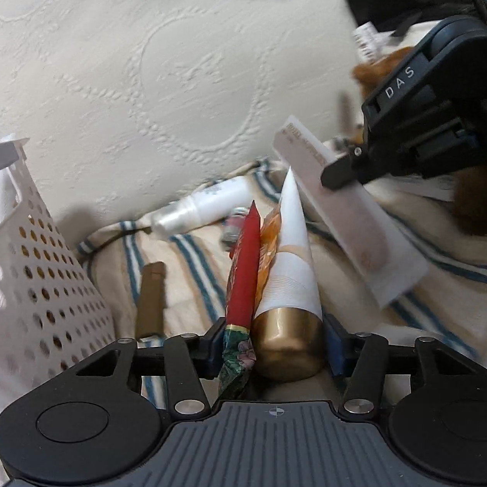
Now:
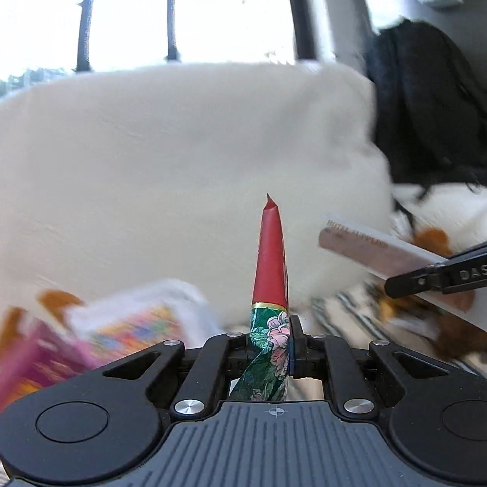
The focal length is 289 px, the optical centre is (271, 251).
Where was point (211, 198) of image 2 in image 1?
[96, 40]
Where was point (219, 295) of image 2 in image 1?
[112, 161]
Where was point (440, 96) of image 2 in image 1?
out of view
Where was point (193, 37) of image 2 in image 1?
out of view
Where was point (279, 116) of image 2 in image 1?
out of view
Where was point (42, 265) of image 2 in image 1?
out of view
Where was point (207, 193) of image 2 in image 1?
[90, 36]
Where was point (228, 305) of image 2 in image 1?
[127, 174]
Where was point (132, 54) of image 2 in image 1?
out of view
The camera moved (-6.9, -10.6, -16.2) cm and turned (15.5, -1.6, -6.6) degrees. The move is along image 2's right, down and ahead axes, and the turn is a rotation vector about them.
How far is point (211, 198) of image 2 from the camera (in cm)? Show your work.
In image 1: (96, 40)
Lens distortion: too large to triangulate
Estimated depth ≈ 42.6 cm
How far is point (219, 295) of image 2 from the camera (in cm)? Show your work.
In image 1: (112, 161)
Lens distortion: too large to triangulate
Estimated depth ≈ 43.5 cm
